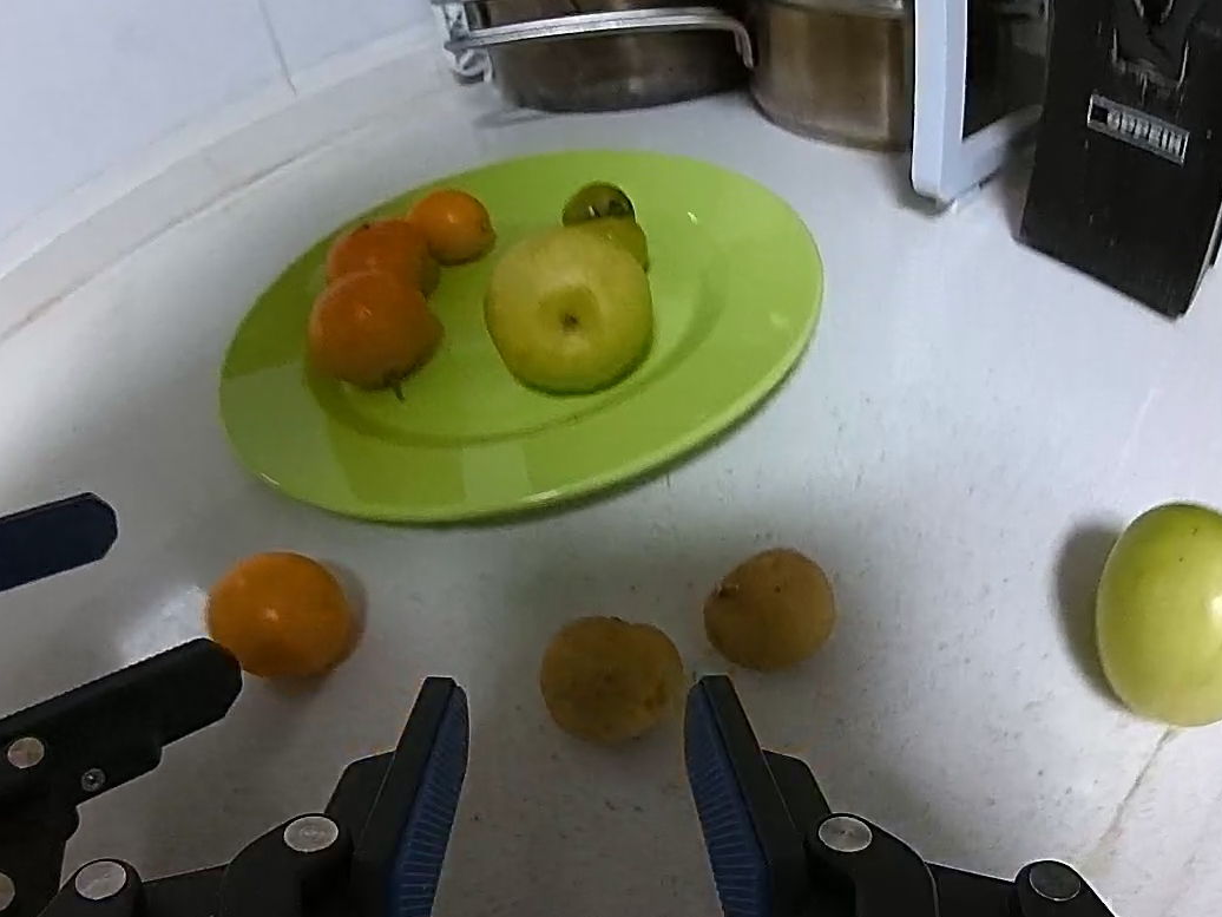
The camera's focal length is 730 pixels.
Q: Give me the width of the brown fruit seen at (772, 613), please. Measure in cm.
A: 2.8
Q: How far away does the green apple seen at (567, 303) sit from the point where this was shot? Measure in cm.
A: 19.8
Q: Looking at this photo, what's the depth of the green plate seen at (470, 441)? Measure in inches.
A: 8.5
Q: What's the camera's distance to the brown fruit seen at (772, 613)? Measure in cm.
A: 14.5
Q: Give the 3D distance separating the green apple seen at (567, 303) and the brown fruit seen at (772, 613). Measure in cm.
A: 10.3
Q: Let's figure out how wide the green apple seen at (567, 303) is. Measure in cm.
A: 4.8
